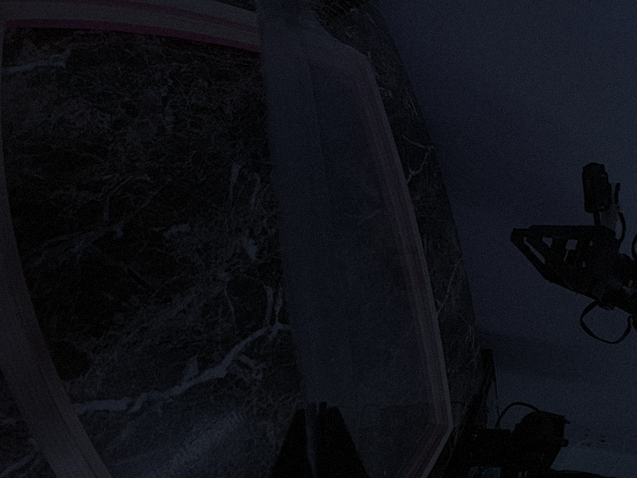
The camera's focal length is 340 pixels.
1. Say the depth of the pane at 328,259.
about 0.240 m
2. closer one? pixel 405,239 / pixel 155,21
pixel 155,21
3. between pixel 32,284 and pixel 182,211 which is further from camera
pixel 182,211
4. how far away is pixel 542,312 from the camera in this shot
about 0.505 m
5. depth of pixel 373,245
about 0.290 m
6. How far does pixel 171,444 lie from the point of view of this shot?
about 0.134 m
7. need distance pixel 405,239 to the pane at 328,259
about 0.115 m
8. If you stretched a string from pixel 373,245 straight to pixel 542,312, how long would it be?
about 0.440 m
